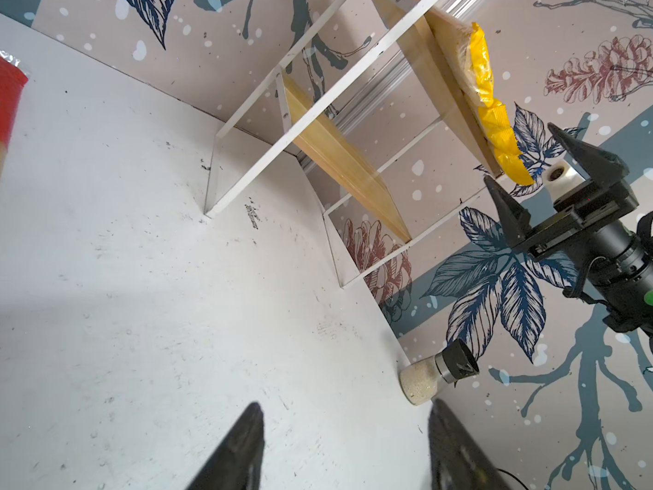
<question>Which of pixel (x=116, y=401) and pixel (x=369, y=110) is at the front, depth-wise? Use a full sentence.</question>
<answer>The nearer to the camera, of pixel (x=116, y=401) and pixel (x=369, y=110), is pixel (x=116, y=401).</answer>
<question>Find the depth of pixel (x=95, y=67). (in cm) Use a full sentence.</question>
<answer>Pixel (x=95, y=67) has a depth from the camera of 41.7 cm.</answer>
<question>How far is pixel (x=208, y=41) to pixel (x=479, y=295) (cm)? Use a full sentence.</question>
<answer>Pixel (x=479, y=295) lies at a distance from pixel (x=208, y=41) of about 68.3 cm.</answer>
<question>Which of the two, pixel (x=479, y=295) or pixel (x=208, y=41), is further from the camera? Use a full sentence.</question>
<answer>Comparing how far pixel (x=479, y=295) and pixel (x=208, y=41) are from the camera, the farther is pixel (x=479, y=295).</answer>
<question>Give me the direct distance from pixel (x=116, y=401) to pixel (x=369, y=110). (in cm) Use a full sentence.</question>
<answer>Pixel (x=116, y=401) and pixel (x=369, y=110) are 75.2 cm apart.</answer>
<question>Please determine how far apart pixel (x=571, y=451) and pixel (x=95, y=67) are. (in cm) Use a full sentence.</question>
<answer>The direct distance between pixel (x=571, y=451) and pixel (x=95, y=67) works out to 97.3 cm.</answer>
